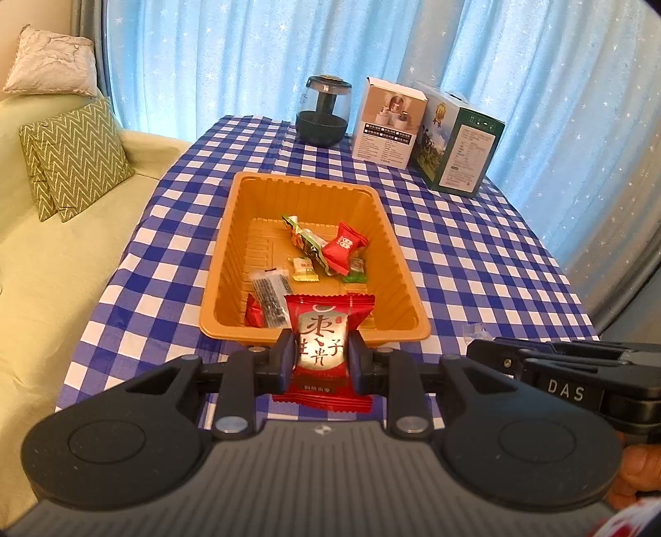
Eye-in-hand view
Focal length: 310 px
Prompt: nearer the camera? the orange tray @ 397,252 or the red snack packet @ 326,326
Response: The red snack packet

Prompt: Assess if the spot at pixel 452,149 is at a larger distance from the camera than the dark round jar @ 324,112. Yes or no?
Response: No

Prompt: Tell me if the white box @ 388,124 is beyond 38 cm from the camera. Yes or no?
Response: Yes

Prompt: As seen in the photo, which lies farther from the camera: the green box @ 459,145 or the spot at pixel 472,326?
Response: The green box @ 459,145

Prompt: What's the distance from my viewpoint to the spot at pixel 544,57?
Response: 60.9 cm

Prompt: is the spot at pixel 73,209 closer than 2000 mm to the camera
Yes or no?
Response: Yes

